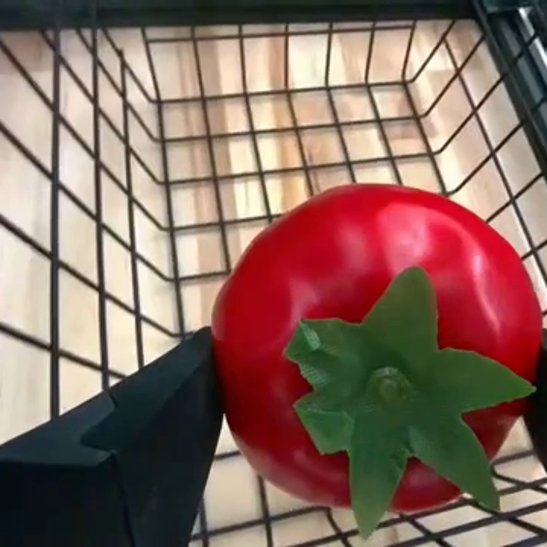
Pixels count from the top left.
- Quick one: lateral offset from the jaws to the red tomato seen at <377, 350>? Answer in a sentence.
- To be in line with the red tomato seen at <377, 350>, the fingertips should slide 0.4 cm to the left.
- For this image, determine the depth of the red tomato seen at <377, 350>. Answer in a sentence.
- The z-distance from the camera to the red tomato seen at <377, 350> is 8.1 cm.
